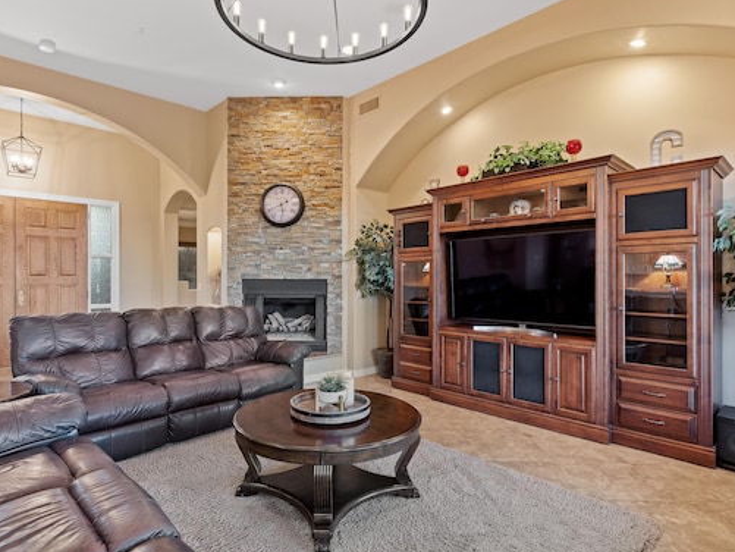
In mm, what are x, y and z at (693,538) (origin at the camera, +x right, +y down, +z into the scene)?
(1607, 1299, 2214)

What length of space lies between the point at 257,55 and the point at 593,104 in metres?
3.26

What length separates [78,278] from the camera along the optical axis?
6182 mm

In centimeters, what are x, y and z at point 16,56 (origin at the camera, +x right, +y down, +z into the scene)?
(-352, -219, 429)

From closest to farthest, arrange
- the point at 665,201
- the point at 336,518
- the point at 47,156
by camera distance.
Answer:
the point at 336,518, the point at 665,201, the point at 47,156

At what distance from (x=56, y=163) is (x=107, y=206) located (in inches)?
32.7

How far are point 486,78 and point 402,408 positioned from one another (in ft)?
11.1

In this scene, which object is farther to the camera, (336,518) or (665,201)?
(665,201)

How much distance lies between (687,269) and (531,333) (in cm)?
125

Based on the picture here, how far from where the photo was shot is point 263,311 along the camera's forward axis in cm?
581

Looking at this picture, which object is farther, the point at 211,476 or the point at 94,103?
the point at 94,103

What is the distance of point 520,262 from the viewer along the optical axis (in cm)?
416

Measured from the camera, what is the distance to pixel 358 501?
224 cm

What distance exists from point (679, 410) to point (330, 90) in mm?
4680

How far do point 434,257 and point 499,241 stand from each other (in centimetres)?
70

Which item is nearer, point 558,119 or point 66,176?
point 558,119

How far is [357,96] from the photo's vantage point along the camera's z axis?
17.9 ft

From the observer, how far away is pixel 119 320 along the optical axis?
3.64 m

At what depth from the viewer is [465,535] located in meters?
2.16

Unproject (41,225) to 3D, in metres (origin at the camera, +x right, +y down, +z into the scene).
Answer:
(-4.50, -0.70, 5.88)

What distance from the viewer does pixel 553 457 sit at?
3.19 meters

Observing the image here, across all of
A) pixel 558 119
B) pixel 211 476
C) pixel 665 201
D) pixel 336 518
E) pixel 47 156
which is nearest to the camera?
pixel 336 518

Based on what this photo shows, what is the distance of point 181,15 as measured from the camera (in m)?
3.76
